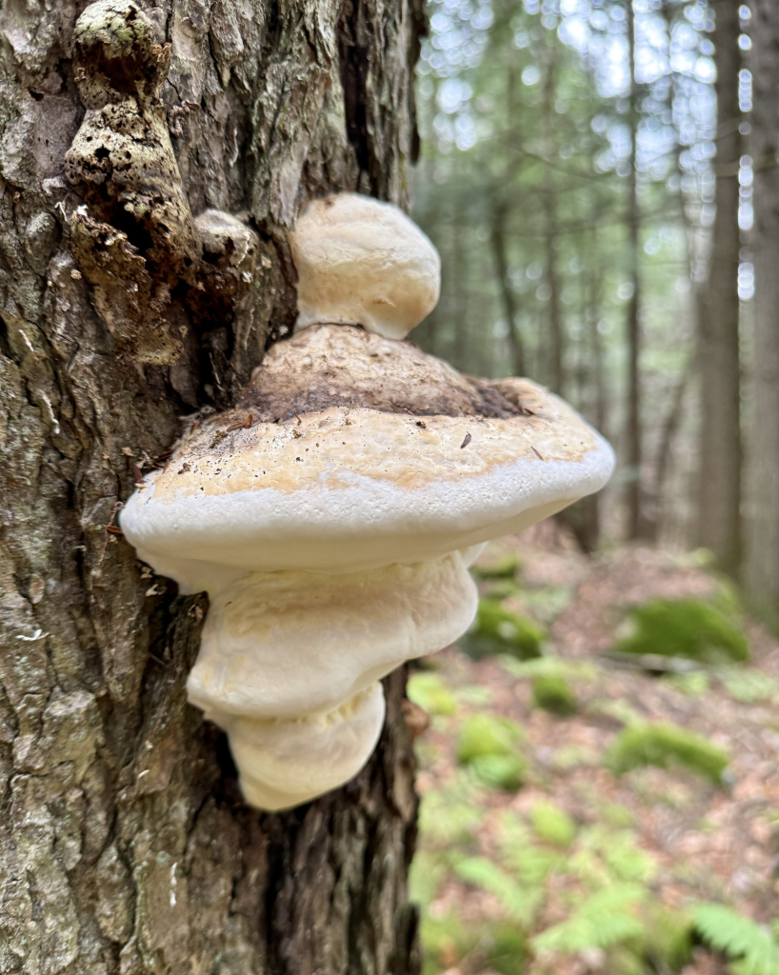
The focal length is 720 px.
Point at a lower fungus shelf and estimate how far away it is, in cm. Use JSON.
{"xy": [318, 666], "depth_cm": 26.5}
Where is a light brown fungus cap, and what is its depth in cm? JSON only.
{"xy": [363, 462], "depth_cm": 23.1}
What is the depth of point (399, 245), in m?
0.31
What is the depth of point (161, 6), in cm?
27.1
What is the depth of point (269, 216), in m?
0.30
